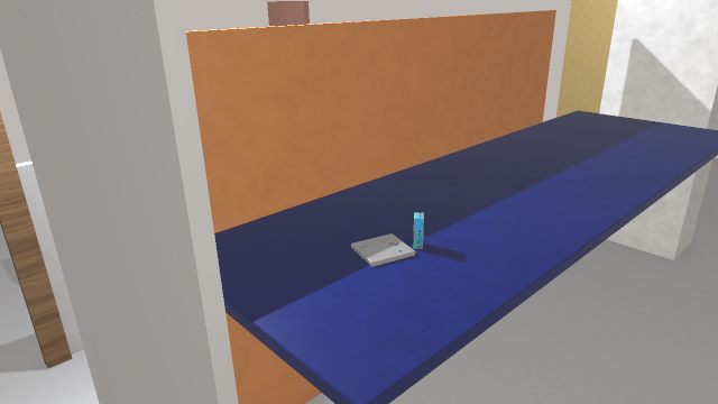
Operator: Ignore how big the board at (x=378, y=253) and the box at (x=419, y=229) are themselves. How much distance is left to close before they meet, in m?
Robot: 0.011 m
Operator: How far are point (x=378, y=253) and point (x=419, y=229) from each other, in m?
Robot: 0.100 m
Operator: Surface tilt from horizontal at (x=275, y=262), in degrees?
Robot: 0°
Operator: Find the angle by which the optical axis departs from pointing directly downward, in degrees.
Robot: 68°
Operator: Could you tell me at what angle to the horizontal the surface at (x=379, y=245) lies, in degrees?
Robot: 0°
